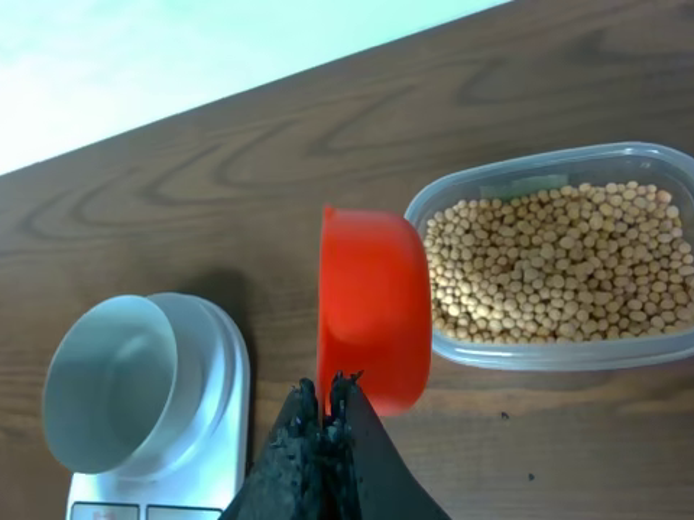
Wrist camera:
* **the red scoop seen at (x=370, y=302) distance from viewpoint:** 11.3 cm
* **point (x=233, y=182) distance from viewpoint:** 45.5 cm
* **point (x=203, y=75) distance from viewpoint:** 47.6 cm
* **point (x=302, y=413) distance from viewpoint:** 8.0 cm
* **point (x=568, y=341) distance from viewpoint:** 25.3 cm
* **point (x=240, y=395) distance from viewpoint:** 33.8 cm
